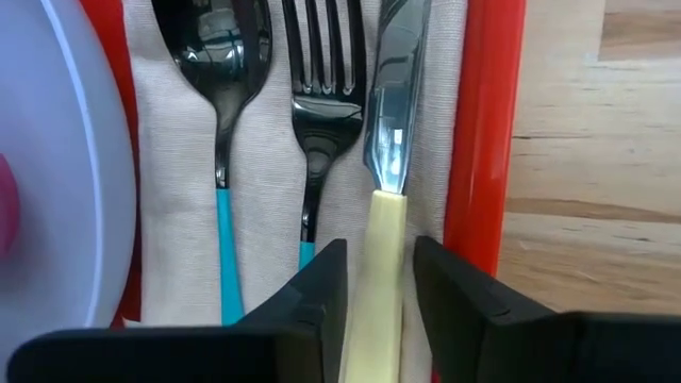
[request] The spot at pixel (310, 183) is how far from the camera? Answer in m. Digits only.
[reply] 0.112
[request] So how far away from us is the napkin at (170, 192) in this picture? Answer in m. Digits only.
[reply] 0.128
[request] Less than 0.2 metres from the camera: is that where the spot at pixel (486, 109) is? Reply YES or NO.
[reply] YES.
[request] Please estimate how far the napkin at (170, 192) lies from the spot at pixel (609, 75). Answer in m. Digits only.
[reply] 0.147
